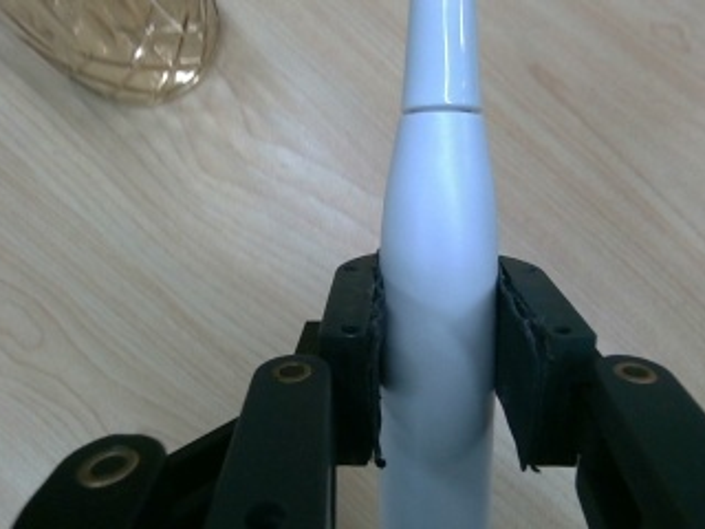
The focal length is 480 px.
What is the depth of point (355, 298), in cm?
8.5
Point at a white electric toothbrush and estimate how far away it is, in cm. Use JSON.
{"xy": [437, 274], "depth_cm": 8.7}
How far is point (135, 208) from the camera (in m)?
0.20
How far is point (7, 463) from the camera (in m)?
0.18
